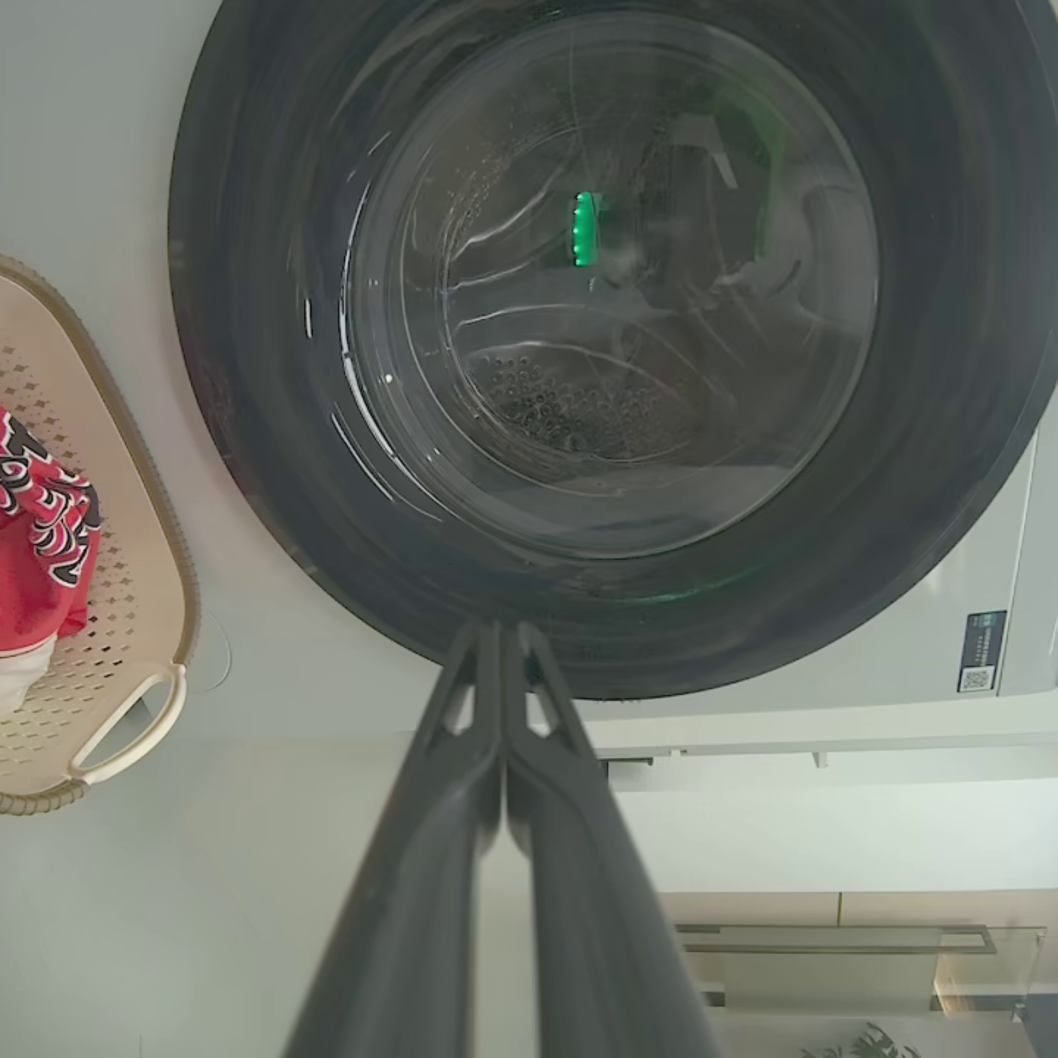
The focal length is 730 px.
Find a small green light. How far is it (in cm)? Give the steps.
Position in the image: (587, 200)
Opposite edges: (584, 191), (584, 266)
Size in pixels = 266 - 191 = 75 px
Physical size: about 4.1 cm
Depth = focal length * physical size / size in pixels = 730 * 4.1 / 75 = 39.9 cm
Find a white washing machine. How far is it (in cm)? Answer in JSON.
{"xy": [685, 328], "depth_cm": 42.7}
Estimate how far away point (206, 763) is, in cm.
71.7
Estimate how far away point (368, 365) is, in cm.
43.8
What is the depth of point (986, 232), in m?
0.331
